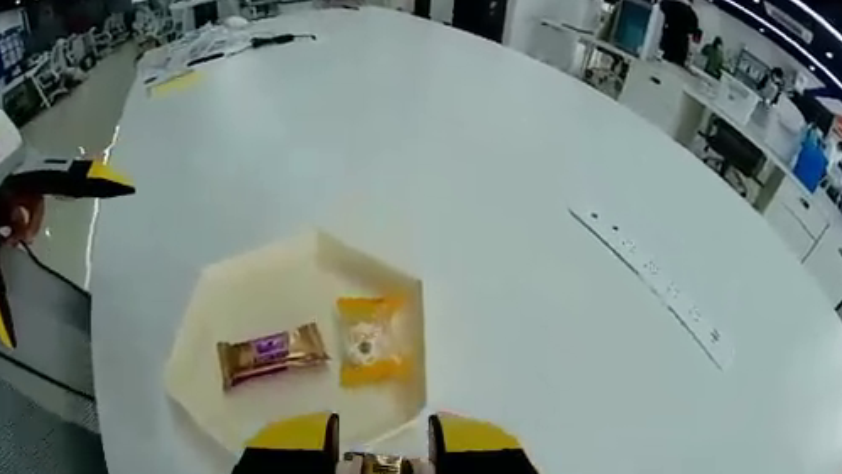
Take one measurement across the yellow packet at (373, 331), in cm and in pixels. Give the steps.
Actual size ≈ 6.5 cm
Edge pixels: (372, 300), (375, 382)
Apparent size = √((375 - 372)² + (382 - 300)²) = 82 px
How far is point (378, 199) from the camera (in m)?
0.412
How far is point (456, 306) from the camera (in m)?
0.317
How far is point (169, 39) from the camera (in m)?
3.691
